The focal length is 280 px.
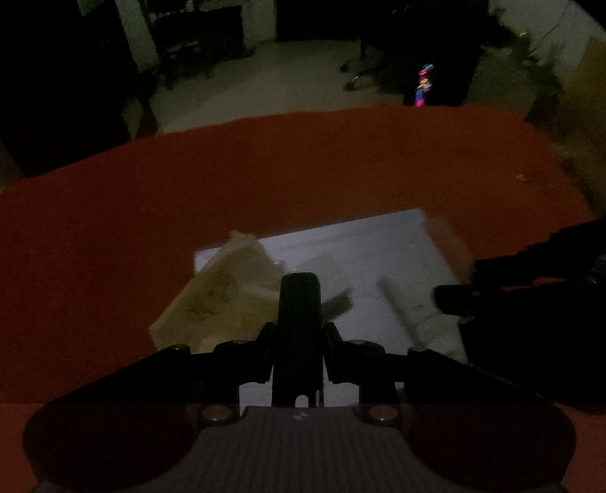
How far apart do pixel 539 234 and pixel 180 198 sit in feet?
2.452

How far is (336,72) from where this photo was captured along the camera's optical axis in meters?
1.750

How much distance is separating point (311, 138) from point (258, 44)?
8.296ft

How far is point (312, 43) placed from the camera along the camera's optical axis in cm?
215.5

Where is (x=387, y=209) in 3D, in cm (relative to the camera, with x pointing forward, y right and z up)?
(47.5, 15.1, 10.0)

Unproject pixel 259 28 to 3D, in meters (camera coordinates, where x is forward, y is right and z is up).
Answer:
(2.044, -0.404, 2.332)

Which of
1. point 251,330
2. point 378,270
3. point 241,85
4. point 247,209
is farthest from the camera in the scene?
point 241,85

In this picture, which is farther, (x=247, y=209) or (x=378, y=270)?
(x=247, y=209)

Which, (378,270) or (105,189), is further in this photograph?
(105,189)

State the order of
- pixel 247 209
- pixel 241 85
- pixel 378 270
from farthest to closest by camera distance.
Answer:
pixel 241 85, pixel 247 209, pixel 378 270

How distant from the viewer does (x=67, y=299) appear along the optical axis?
0.392m

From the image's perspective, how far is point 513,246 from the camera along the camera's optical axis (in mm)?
437

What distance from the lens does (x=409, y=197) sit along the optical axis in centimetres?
48.9

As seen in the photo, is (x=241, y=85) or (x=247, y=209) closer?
(x=247, y=209)

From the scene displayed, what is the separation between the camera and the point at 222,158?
551 millimetres

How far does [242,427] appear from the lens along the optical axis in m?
0.052

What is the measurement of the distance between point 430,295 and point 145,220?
1.640 ft

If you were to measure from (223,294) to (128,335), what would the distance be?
8.26 inches

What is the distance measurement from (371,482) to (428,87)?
1453mm

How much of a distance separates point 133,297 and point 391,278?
394 millimetres

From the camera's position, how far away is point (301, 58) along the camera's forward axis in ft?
6.319

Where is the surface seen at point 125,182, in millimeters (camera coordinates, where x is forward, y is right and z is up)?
(533, -393, 189)

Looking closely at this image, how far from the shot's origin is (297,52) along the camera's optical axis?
2.008m
